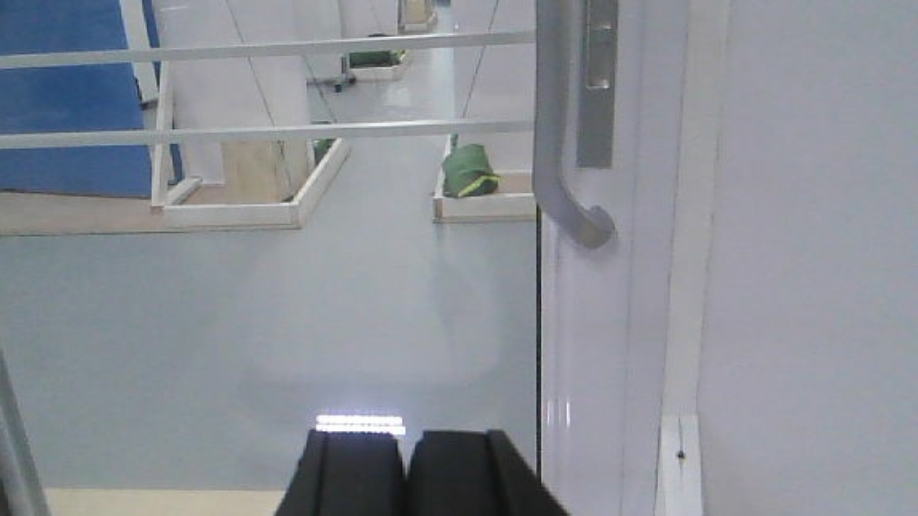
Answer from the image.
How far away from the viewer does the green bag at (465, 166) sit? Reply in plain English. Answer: 668 millimeters.
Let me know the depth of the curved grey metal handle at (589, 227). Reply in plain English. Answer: The depth is 635 millimeters.
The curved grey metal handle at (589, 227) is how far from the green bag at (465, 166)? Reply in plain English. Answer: Looks like 116 millimeters.
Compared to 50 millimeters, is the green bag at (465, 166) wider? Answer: No
